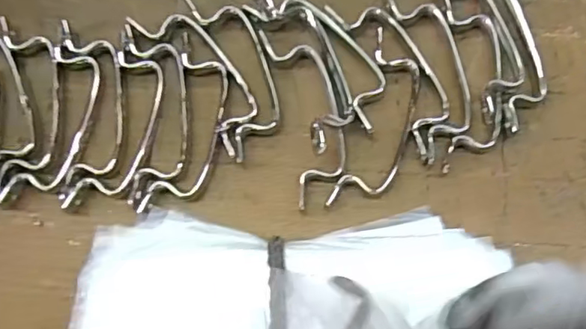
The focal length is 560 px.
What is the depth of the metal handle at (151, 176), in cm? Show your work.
Opposite edges: (186, 51), (143, 213)
True size ≈ 11.4 cm
Size in pixels = sqrt((186 - 143)^2 + (213 - 51)^2) = 168 px
Distance from the camera = focal length * true size / size in pixels = 560 * 11.4 / 168 = 38.0 cm
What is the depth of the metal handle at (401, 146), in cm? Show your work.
Opposite edges: (381, 25), (328, 207)
True size ≈ 12.8 cm
Size in pixels = sqrt((381 - 328)^2 + (207 - 25)^2) = 190 px
Distance from the camera = focal length * true size / size in pixels = 560 * 12.8 / 190 = 37.7 cm
